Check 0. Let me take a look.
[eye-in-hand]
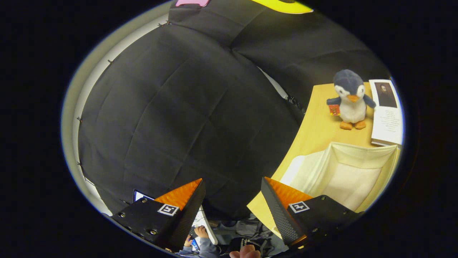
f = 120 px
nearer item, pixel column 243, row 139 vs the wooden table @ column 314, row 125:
the wooden table @ column 314, row 125
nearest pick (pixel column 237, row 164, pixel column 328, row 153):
pixel column 328, row 153
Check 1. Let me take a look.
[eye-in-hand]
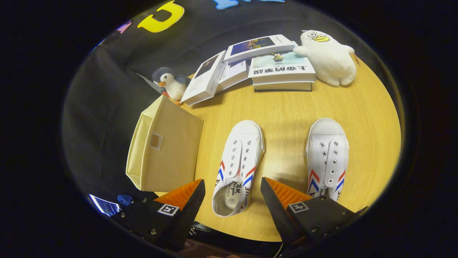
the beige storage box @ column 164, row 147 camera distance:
251 millimetres
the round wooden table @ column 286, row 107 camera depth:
275 millimetres
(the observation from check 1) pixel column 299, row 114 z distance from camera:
252 millimetres
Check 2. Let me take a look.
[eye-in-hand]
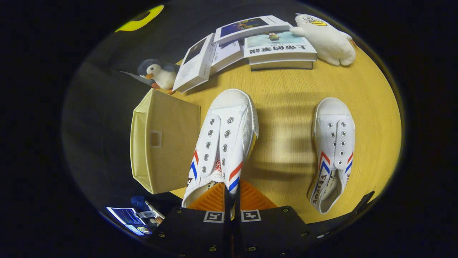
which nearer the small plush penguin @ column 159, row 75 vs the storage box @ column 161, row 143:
the storage box
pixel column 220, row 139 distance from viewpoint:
141 millimetres
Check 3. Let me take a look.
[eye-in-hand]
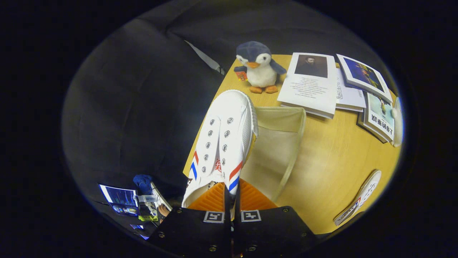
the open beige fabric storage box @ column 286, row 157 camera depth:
324 millimetres
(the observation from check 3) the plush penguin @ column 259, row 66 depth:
294 millimetres
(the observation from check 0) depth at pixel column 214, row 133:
774 millimetres
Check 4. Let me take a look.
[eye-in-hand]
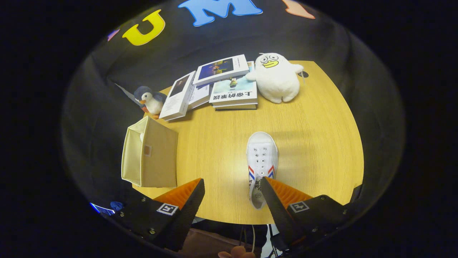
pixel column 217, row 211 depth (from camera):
311 millimetres
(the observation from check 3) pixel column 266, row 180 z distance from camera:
332 millimetres
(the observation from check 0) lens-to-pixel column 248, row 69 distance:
779 millimetres
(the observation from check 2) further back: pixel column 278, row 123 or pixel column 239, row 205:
pixel column 278, row 123
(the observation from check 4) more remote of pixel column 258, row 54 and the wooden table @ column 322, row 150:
pixel column 258, row 54
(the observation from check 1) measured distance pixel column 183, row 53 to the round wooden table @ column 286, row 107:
751 millimetres
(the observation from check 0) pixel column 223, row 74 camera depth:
722 millimetres
